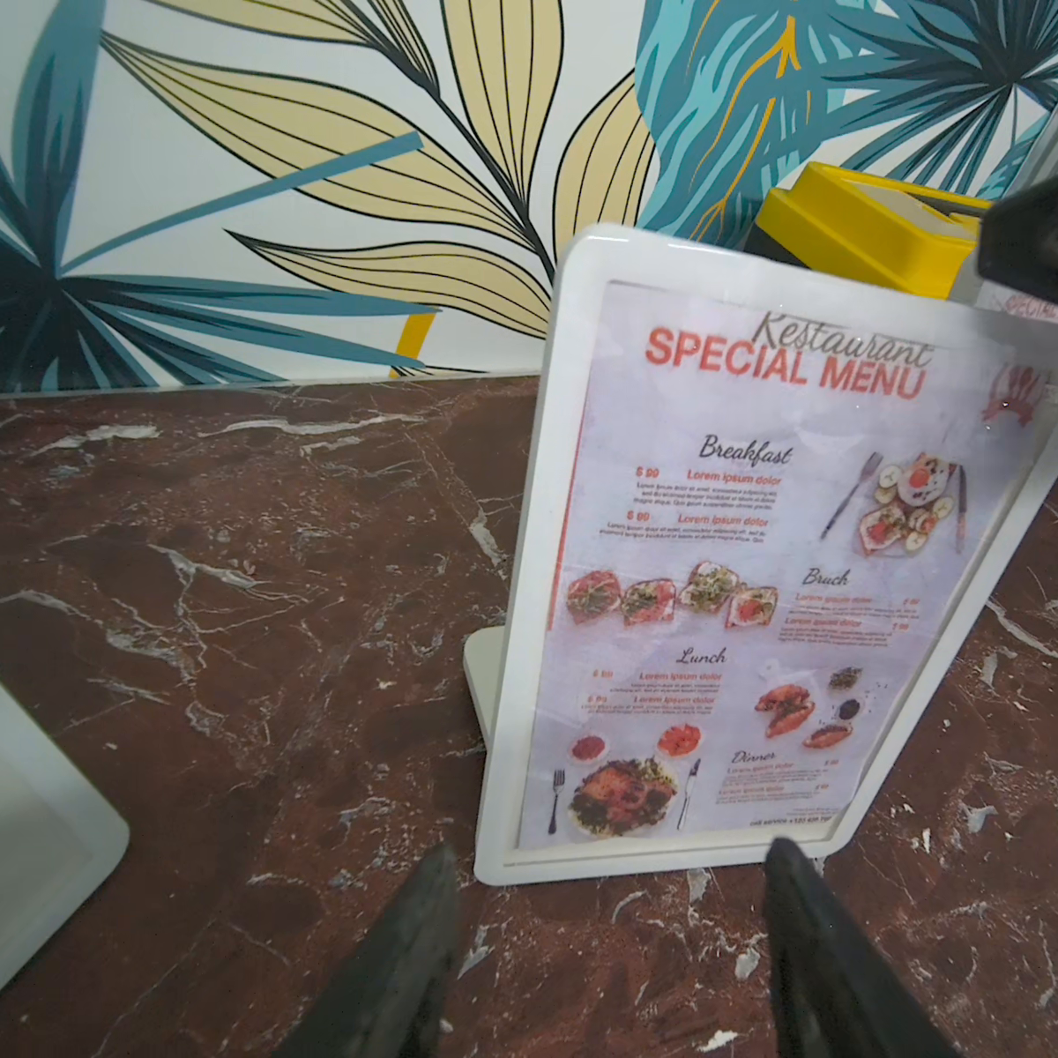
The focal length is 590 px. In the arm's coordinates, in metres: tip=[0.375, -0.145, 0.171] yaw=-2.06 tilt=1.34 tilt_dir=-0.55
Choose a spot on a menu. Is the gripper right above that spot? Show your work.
Menu: pixel (754, 569)
Going straight down, the gripper lands: below the image
Error right in the image ≈ 0.050 m
Error up in the image ≈ 0.091 m
Image right, in the arm's axes = (cos(yaw), sin(yaw)) = (cos(-2.06), sin(-2.06)) = (-0.470, -0.883)
Image up, in the arm's axes = (-sin(yaw), cos(yaw)) = (0.883, -0.470)
Move = error right × image right + error up × image up = 0.050 × (-0.470, -0.883) + 0.091 × (0.883, -0.470) = (0.057, -0.087) m
Target = tip + move = (0.375, -0.145) + (0.057, -0.087) = (0.432, -0.232) m
Length of the move = √(0.057² + (-0.087)²) = 0.104 m
Lined up (within 0.02 m)? 0.104 ≥ 0.02, so no
